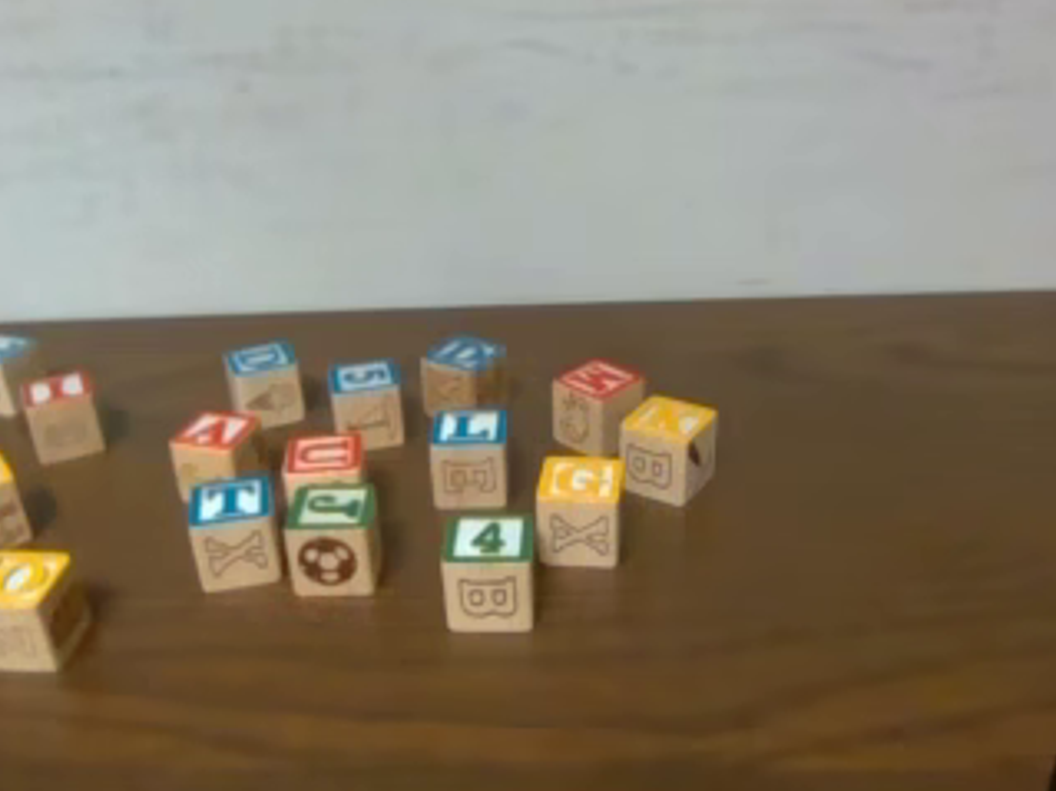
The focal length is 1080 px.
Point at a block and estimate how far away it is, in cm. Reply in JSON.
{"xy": [21, 604], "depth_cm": 35.6}
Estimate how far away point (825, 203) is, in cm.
58.5
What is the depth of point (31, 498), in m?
0.473
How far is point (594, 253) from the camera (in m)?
0.607
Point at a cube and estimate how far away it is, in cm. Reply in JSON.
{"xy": [667, 431], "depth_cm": 42.7}
